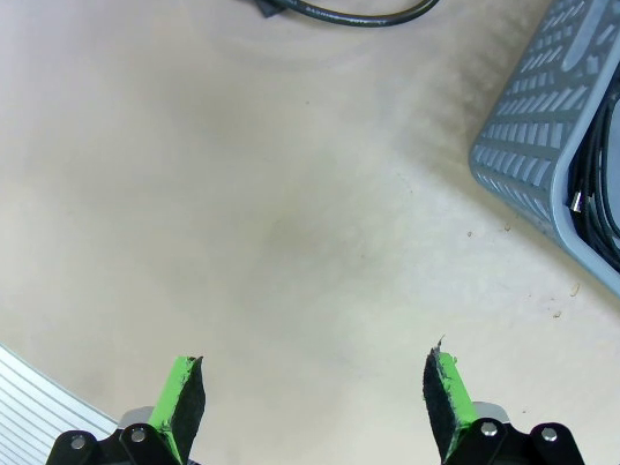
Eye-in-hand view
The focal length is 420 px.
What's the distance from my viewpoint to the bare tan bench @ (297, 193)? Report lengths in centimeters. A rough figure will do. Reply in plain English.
The depth of the bare tan bench @ (297, 193) is 25 cm.
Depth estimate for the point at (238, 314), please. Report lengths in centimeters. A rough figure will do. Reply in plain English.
In camera coordinates, the point at (238, 314) has a depth of 27 cm.
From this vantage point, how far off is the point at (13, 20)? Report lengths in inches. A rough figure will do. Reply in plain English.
The z-distance from the camera to the point at (13, 20) is 9 in.
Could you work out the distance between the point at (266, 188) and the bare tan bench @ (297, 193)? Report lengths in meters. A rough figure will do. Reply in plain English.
The estimated distance from the bare tan bench @ (297, 193) to the point at (266, 188) is 0.02 m.
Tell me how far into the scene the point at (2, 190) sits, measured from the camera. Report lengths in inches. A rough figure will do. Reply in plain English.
The z-distance from the camera to the point at (2, 190) is 10 in.
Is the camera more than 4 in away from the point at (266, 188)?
yep
